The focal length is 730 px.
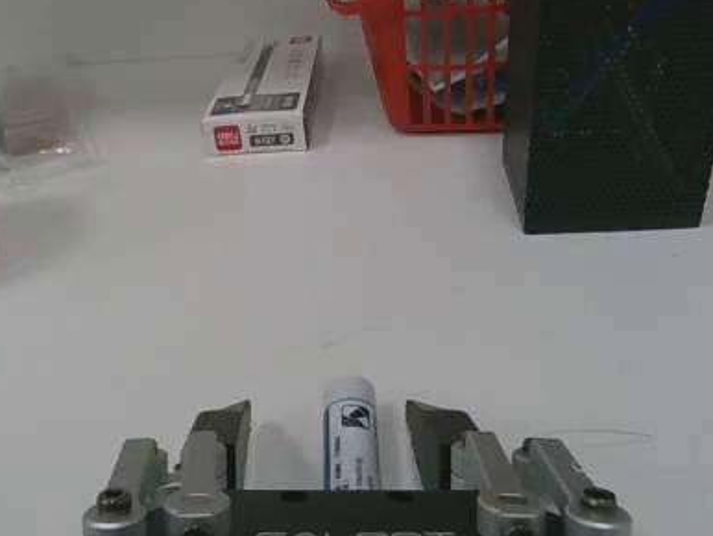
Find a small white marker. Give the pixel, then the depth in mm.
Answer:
(344, 433), 207 mm

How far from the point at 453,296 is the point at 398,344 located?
0.035 m

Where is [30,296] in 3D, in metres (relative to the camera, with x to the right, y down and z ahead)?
(-0.142, 0.013, 0.304)

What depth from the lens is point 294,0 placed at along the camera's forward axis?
0.529 meters

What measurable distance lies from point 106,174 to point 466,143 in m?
0.200

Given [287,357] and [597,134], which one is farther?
[597,134]

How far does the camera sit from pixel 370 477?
19.7 centimetres

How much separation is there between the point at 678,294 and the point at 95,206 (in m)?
0.274

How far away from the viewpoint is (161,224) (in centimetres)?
34.8

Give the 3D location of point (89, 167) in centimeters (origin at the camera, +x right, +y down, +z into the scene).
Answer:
(-15.5, -5.8, 40.8)

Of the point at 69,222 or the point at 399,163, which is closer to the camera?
the point at 69,222

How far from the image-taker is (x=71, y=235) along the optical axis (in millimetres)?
344

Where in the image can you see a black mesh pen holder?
[617,73]

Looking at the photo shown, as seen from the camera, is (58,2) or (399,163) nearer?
(399,163)

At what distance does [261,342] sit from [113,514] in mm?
150

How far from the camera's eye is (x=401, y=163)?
1.248ft

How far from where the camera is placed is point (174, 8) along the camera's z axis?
0.540 m

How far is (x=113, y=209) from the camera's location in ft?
1.190

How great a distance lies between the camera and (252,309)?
0.936 ft
